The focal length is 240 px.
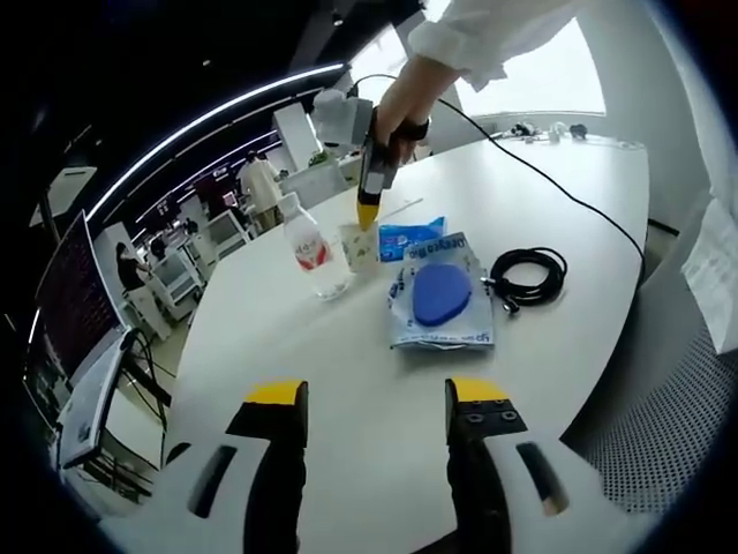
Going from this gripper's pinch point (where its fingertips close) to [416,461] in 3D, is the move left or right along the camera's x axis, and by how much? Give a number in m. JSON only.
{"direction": "right", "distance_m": 0.035}

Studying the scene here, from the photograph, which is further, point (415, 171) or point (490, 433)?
point (415, 171)

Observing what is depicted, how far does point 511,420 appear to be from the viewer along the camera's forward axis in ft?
0.230

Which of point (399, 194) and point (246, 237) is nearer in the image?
point (399, 194)

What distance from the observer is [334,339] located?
12.14 inches

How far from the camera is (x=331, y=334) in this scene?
0.320 metres

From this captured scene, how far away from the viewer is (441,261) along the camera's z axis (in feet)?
1.151

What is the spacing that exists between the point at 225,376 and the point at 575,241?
59.6 centimetres

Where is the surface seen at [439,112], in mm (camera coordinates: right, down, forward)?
(825, -2105, 2583)

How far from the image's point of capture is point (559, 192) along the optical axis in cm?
43.5

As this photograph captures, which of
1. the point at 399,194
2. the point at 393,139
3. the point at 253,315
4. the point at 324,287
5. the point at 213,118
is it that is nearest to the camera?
the point at 393,139

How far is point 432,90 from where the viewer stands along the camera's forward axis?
217 millimetres

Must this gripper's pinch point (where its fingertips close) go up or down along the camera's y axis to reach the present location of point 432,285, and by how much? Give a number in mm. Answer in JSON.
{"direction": "up", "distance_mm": 36}

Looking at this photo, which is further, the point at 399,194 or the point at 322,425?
the point at 399,194

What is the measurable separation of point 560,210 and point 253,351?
2.034 feet

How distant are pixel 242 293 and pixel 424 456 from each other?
0.558 m

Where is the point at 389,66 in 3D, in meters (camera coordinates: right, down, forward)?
(0.203, -3.326, 2.832)

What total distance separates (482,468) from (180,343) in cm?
321.5

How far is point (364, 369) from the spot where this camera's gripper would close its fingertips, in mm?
139

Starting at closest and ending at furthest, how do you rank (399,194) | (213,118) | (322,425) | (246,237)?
(322,425)
(399,194)
(246,237)
(213,118)

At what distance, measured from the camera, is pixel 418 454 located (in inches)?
6.17

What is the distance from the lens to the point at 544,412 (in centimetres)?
14.0

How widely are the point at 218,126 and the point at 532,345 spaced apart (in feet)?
19.198

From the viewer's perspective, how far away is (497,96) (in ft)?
6.212

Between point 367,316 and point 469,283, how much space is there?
0.142 metres

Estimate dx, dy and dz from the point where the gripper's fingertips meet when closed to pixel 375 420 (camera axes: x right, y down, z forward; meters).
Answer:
(0.002, 0.085, 0.072)

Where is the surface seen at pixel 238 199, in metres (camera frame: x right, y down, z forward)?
(-2.032, -1.107, 3.042)
